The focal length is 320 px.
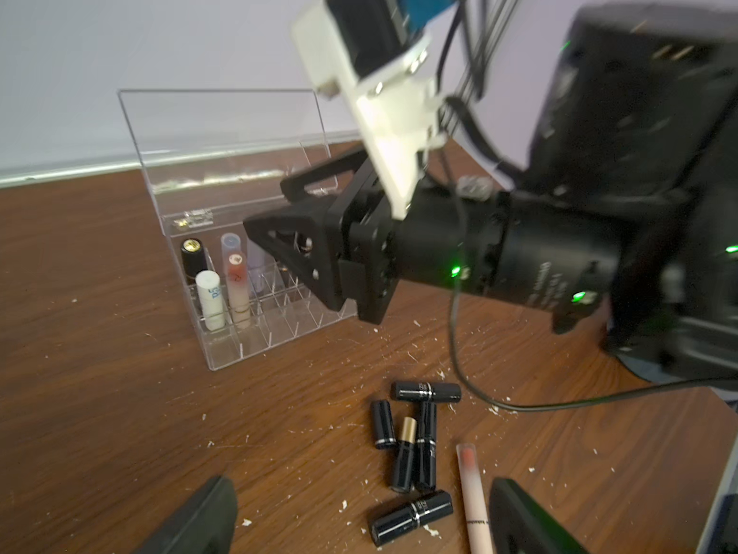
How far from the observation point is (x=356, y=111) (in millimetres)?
147

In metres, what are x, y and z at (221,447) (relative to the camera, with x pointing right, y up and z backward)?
(-0.129, -0.139, -0.267)

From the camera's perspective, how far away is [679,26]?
0.334 feet

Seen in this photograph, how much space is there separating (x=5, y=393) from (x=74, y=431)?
0.064 meters

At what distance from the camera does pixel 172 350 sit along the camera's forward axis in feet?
0.994

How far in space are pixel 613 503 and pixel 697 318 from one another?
1.104ft

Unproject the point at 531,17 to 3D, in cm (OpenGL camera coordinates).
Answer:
(27.9, 41.6, -60.2)

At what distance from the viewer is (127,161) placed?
0.431m

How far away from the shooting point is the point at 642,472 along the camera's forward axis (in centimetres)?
38.1

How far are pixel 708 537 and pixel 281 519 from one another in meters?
0.476

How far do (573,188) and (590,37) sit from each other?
0.047m

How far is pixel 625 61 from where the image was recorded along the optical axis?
0.359ft

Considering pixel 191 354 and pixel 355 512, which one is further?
pixel 191 354

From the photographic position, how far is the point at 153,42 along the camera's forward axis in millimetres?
389

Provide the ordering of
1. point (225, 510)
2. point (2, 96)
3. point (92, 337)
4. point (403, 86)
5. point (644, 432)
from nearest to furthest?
1. point (225, 510)
2. point (403, 86)
3. point (92, 337)
4. point (2, 96)
5. point (644, 432)

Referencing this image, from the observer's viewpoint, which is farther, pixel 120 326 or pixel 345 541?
pixel 120 326

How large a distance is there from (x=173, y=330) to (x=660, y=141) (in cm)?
36.8

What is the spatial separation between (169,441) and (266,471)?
85 mm

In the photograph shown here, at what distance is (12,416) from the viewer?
0.782ft

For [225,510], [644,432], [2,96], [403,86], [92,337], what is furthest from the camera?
[644,432]

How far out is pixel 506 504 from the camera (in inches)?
3.07

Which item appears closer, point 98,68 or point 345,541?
point 345,541

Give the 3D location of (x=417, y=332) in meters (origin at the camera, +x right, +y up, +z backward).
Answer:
(0.060, -0.067, -0.401)
